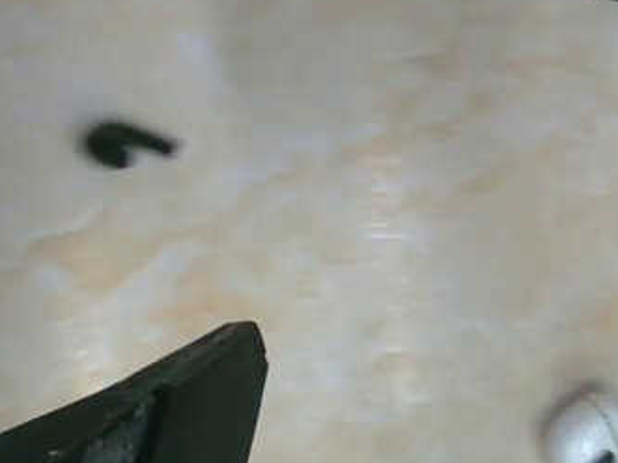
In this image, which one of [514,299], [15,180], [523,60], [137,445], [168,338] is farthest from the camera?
[514,299]

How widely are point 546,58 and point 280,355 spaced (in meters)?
0.17

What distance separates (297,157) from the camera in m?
0.32

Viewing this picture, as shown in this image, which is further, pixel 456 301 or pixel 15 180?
pixel 456 301

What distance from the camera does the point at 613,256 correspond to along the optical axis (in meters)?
0.38

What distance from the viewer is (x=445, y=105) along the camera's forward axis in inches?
13.12

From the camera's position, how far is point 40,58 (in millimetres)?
288

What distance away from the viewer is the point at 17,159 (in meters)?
0.29

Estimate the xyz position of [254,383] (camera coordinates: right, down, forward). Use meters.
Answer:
(-0.009, 0.028, 0.152)

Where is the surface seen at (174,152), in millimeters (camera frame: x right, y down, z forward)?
(-46, -28, 305)

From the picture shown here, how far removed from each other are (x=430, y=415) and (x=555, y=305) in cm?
7.9

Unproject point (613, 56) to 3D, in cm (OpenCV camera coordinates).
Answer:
(13.9, -8.1, 35.4)

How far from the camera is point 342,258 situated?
33.3cm

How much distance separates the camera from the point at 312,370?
339 mm

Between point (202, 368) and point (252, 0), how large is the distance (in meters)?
0.21

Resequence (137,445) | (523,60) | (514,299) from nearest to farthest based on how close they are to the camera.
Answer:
(137,445) → (523,60) → (514,299)

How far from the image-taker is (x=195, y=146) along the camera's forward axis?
30.8cm

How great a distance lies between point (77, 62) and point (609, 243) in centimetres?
24.2

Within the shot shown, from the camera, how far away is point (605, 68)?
0.35m

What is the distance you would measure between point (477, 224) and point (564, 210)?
0.154 feet

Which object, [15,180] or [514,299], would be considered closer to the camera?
[15,180]

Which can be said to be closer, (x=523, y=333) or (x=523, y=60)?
(x=523, y=60)

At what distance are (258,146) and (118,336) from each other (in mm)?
86
